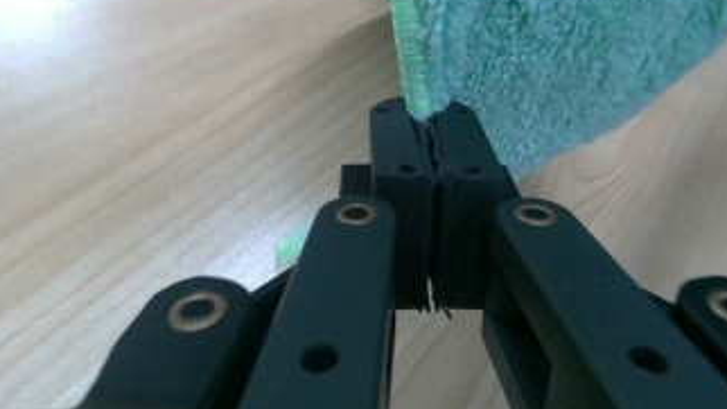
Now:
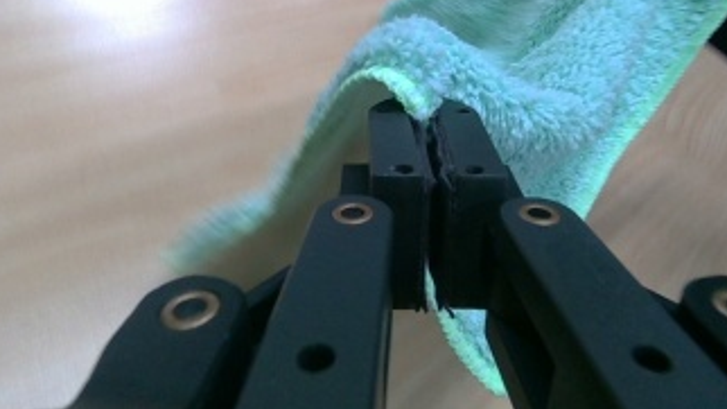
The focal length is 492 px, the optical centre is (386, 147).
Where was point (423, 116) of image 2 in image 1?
moved
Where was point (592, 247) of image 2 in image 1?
on the gripper
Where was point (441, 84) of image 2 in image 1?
moved
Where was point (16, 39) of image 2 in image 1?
out of view
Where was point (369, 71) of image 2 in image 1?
moved
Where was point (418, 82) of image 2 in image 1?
moved
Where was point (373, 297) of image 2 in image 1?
on the gripper
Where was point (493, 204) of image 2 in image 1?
on the gripper
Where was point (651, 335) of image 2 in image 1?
on the gripper
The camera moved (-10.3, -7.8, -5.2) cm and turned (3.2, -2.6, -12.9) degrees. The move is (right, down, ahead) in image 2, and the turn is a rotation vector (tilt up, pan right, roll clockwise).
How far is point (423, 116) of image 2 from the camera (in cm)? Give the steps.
Same point in image 1: it moved, so can't triangulate
Depth ≈ 11.0 cm
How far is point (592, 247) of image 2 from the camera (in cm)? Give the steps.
Same point in image 1: it moves with the camera, so can't triangulate
Depth ≈ 6.8 cm
